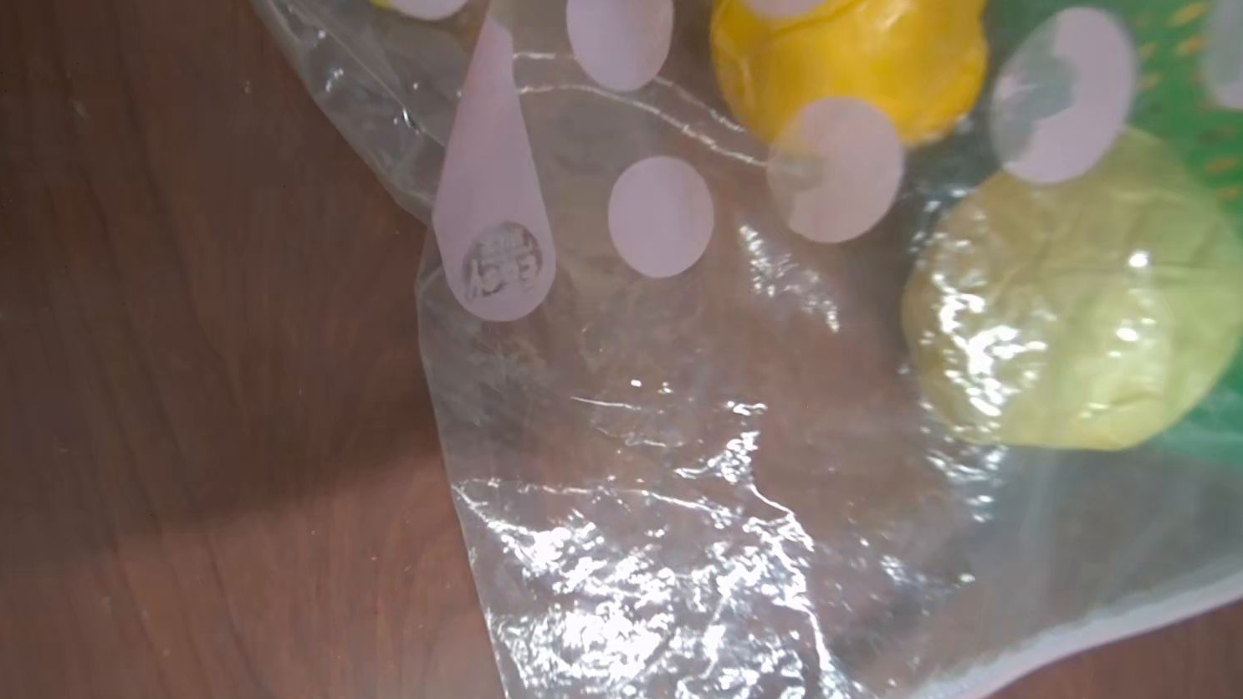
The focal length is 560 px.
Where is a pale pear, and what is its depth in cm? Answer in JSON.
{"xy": [1076, 310], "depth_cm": 12.7}
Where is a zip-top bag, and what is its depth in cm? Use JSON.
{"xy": [648, 500], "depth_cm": 16.6}
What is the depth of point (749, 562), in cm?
17.5
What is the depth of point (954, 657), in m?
0.198
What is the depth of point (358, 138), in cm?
14.4
